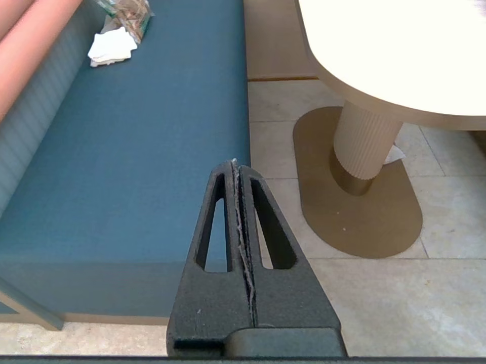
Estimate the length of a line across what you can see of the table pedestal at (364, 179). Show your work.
Physical size ≈ 38.5 cm
Edges: (300, 194), (405, 171)
Apparent size = sqrt((405 - 300)^2 + (194 - 171)^2) = 107 px
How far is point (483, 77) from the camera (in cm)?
35.1
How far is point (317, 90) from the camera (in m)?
1.464
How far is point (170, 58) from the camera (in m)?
0.936
